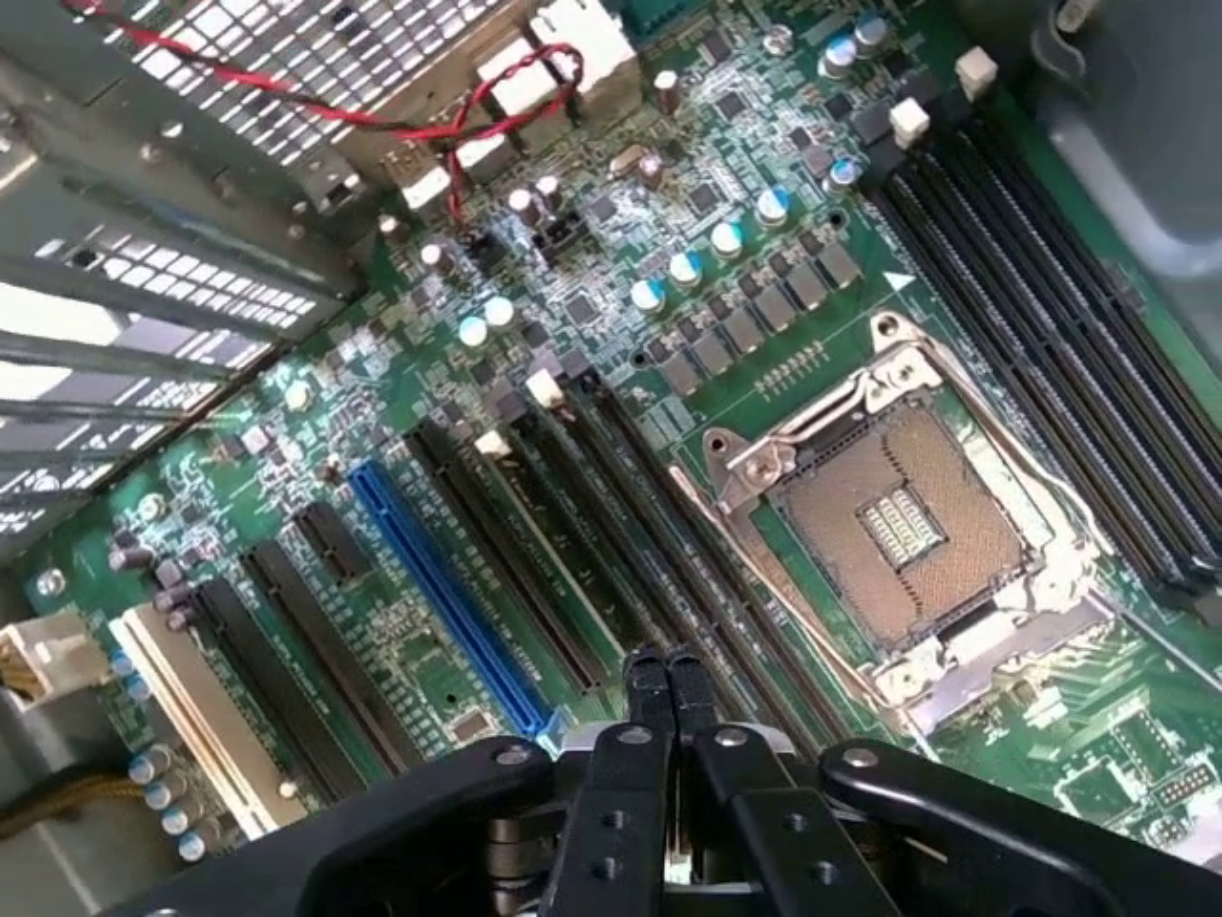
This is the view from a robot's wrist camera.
gripper aperture needed for the empty processor socket seen at (x=907, y=526)? Tell me briefly.
Close to 49 mm.
